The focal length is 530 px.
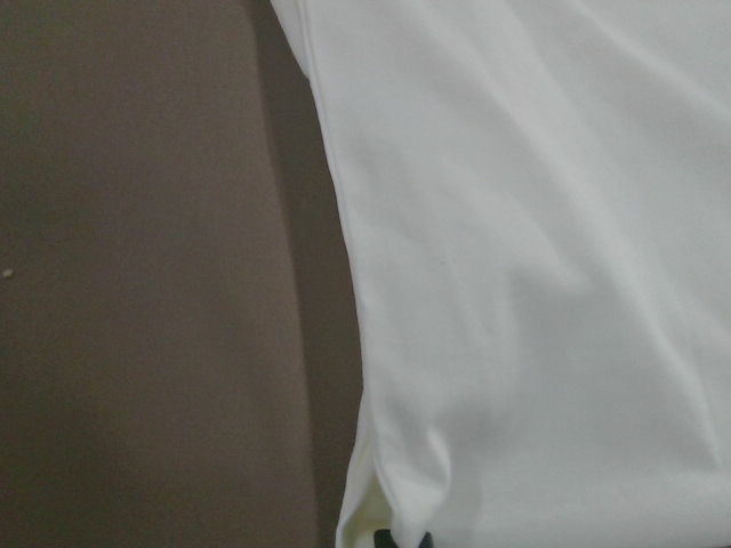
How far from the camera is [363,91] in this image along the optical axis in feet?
0.655

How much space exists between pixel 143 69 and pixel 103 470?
0.137 metres

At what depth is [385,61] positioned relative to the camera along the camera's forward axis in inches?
8.01

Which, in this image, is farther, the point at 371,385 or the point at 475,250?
the point at 475,250

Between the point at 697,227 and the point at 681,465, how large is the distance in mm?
93

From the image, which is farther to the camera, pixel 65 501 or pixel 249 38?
pixel 249 38

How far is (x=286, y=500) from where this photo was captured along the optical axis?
6.55 inches

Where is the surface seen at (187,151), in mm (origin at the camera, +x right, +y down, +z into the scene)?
(-62, -44, 186)

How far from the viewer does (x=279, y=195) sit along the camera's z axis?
0.188 metres

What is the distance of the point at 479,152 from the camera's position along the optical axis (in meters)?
0.199

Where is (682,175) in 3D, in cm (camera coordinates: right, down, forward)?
(12.9, -4.2, 21.7)

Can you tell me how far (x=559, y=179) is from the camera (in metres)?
0.200

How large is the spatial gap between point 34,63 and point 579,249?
20.4cm

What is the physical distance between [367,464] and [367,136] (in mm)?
114

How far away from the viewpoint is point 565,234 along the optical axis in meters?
0.195

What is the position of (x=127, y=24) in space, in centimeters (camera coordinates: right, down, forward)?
(-8.7, -9.2, 19.3)

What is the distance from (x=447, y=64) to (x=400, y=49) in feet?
0.062

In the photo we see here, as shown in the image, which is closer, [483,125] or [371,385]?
[371,385]

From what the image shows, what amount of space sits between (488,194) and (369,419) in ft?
0.300

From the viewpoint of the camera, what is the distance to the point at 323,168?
19.3cm

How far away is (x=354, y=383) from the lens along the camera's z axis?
178mm
